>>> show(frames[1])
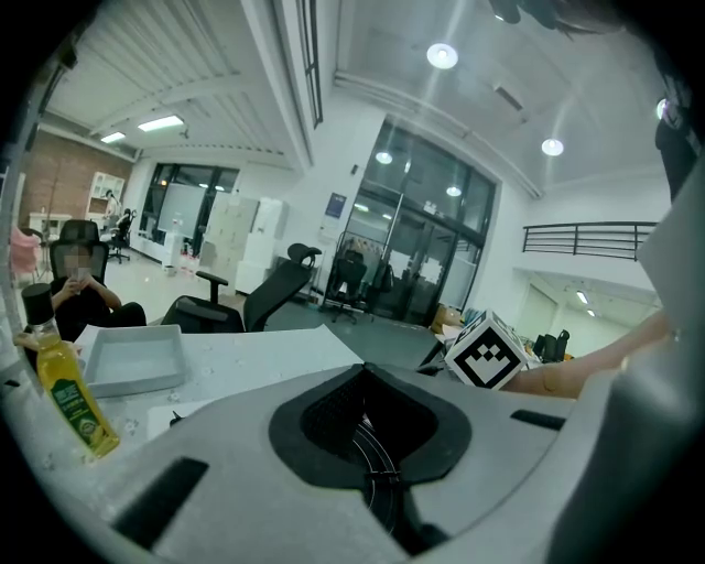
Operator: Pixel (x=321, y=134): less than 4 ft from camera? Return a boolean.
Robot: false
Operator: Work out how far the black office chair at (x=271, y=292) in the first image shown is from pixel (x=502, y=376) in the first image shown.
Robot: 3.6 ft
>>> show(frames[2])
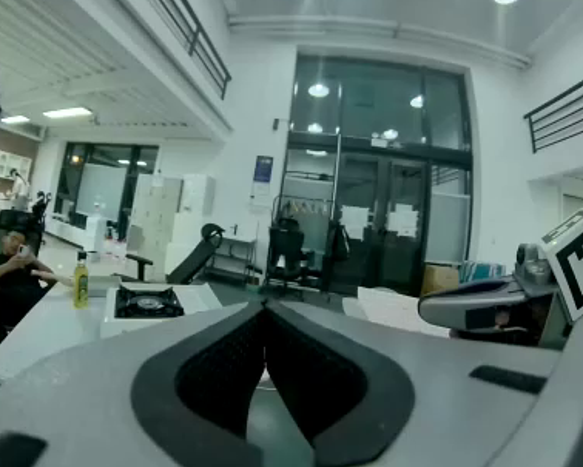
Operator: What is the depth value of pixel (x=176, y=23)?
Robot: 6.0 ft
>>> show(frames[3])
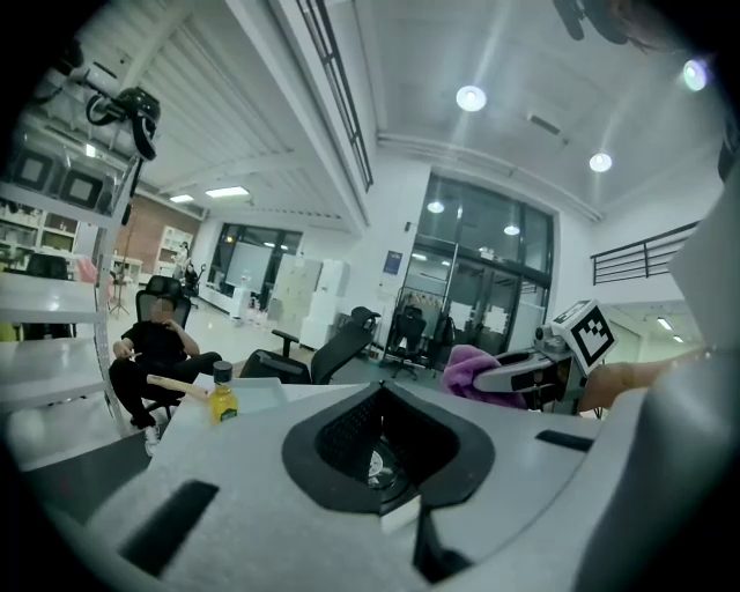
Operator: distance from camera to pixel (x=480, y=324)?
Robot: 11.1 ft
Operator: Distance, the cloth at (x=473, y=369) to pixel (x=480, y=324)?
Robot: 12.5 ft
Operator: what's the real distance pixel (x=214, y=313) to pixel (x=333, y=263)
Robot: 10.9 ft
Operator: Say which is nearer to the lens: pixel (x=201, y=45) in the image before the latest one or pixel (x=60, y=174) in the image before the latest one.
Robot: pixel (x=201, y=45) in the image before the latest one
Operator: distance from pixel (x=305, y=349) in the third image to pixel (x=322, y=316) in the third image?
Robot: 2.4 ft
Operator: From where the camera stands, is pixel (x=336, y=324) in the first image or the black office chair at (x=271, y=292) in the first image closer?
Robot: the black office chair at (x=271, y=292) in the first image
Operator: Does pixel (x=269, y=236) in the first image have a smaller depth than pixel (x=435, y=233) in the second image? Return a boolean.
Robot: true
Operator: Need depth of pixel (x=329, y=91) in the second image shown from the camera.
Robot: 12.7 ft
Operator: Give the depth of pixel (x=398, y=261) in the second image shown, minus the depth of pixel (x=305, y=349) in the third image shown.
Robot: 3.0 ft
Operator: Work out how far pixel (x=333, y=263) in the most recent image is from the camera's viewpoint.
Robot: 10.5 ft
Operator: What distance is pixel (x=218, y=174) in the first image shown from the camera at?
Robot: 9.0 ft
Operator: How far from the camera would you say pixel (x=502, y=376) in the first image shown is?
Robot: 0.4 ft
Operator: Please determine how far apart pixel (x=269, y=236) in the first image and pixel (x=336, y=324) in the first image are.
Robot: 6.1 ft
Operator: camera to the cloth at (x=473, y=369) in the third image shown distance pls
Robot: 0.6 ft
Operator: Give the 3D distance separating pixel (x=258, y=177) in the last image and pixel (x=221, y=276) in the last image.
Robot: 10.7 ft
